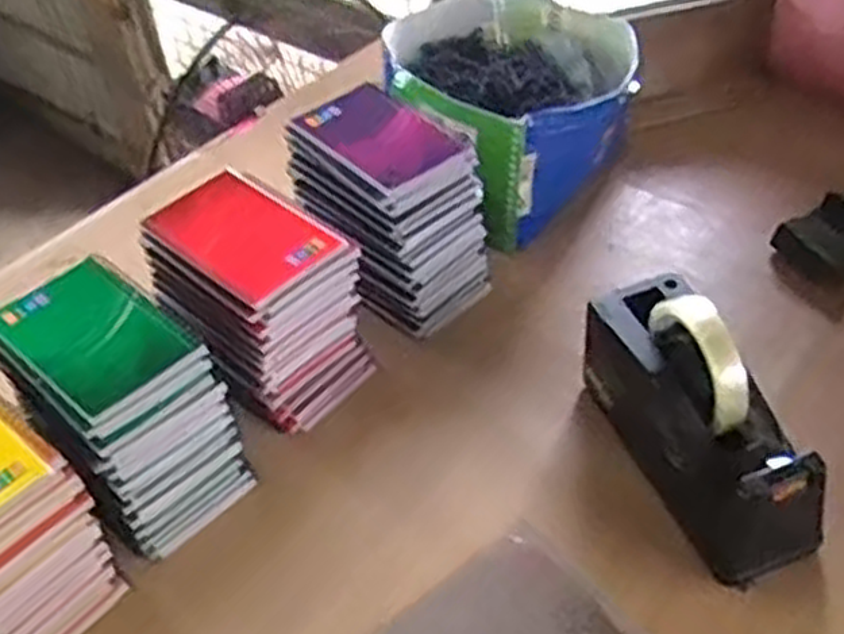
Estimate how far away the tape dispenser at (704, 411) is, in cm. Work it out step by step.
Edges: (608, 291), (798, 559)
Physical span ≈ 22.4 cm
Span in the image = sqrt((798 - 608)^2 + (559 - 291)^2) = 329 px
Focal length ≈ 970 px
Distance = focal length * physical span / span in the image = 970 * 22.4 / 329 = 66.0 cm
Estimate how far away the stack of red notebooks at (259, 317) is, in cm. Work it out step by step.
Edges: (191, 188), (354, 391)
Physical span ≈ 19.5 cm
Span in the image = sqrt((354 - 191)^2 + (391 - 188)^2) = 260 px
Distance = focal length * physical span / span in the image = 970 * 19.5 / 260 = 72.8 cm
